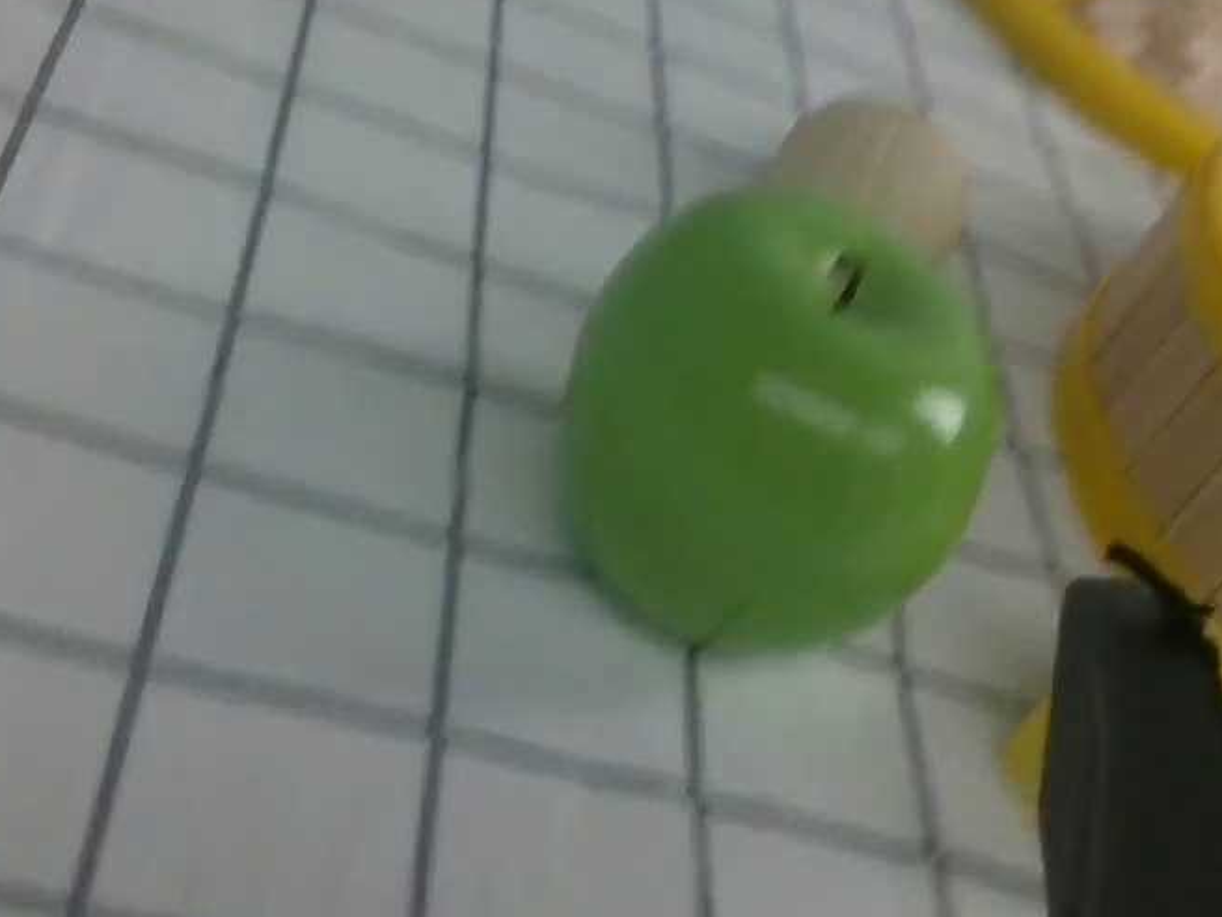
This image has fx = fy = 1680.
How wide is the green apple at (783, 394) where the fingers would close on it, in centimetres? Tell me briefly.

The real width of the green apple at (783, 394) is roughly 7.7 cm.

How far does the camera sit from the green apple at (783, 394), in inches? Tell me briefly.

The z-distance from the camera to the green apple at (783, 394) is 11.0 in.

